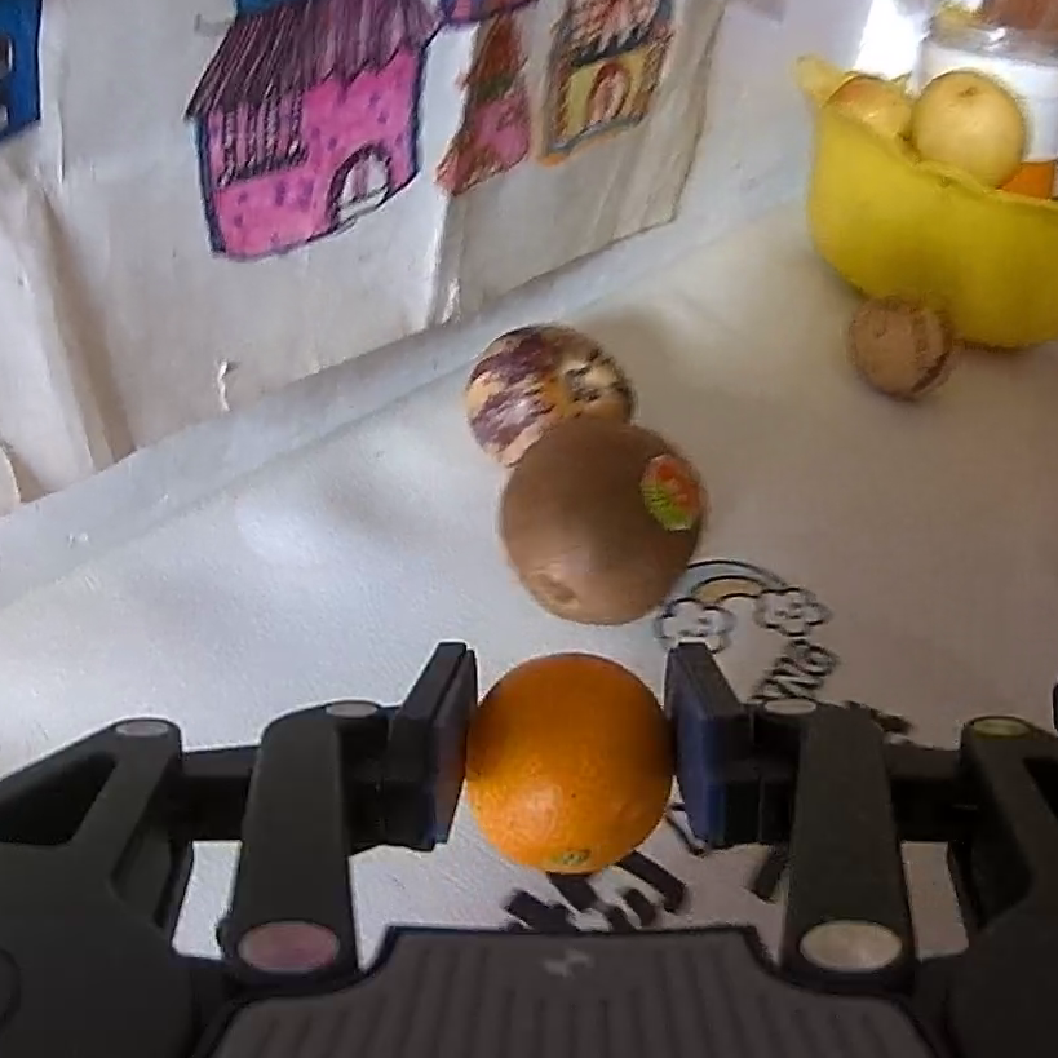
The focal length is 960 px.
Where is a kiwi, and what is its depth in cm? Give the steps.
Position in the image: (600, 518)
Opposite edges: (540, 604), (656, 434)
Span in pixels = √((656 - 540)² + (604 - 434)²) = 206 px
Physical span ≈ 5.7 cm
Depth = focal length · physical span / span in pixels = 960 · 5.7 / 206 = 26.6 cm
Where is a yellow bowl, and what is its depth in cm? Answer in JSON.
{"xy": [1016, 266], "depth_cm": 41.4}
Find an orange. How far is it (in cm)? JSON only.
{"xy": [571, 751], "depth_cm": 12.8}
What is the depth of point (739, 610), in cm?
28.8
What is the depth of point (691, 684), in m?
0.122
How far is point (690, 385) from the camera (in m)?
0.388
